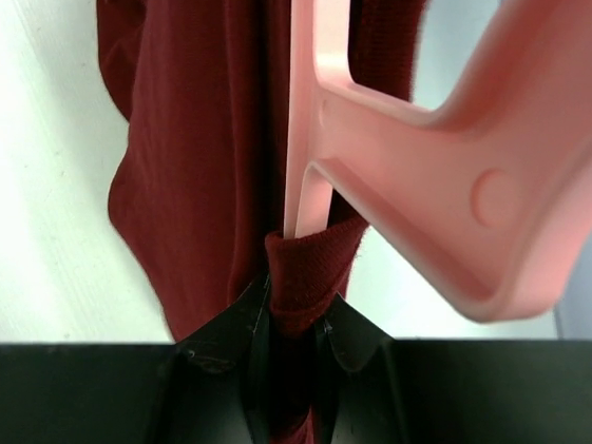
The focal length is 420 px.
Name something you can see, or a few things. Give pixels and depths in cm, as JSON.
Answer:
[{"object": "collar", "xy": [316, 266], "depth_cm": 9.9}]

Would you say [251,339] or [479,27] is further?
[479,27]

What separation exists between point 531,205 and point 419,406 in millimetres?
28

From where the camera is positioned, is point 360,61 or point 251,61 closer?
point 360,61

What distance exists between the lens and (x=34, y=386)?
3.2cm

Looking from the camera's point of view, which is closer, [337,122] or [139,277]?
[337,122]

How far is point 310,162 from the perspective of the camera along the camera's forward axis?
87 millimetres

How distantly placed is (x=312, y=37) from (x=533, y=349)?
0.226 ft

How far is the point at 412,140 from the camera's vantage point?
6.0cm

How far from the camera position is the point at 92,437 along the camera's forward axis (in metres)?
0.029

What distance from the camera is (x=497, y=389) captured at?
3.1 centimetres

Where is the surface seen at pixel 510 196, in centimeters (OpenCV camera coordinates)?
(2.5, -0.3, 4.9)

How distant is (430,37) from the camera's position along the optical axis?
1.632 ft

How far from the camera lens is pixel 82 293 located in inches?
14.36

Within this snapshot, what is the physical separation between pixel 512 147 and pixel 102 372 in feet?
0.155

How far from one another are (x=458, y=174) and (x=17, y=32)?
389 millimetres

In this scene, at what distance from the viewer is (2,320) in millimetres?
340

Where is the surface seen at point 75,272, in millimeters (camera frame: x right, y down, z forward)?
(-193, 44, 360)
